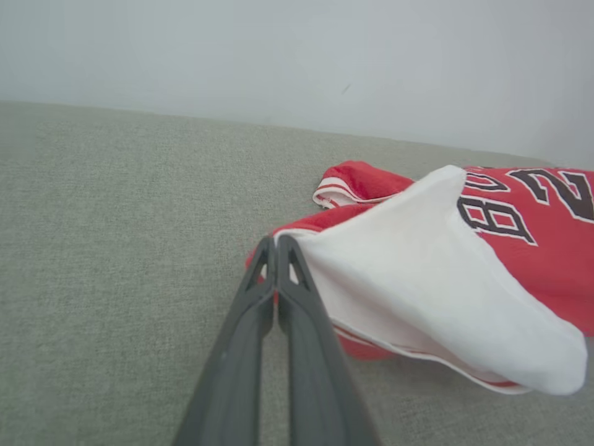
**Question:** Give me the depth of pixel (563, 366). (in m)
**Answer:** approximately 0.13 metres

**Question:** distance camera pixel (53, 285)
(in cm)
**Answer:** approximately 14 centimetres

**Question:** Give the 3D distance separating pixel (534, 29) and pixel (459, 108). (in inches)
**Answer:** approximately 6 inches

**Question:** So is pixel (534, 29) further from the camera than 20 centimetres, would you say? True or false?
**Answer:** true

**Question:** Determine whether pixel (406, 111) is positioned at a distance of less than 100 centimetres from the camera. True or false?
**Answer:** true

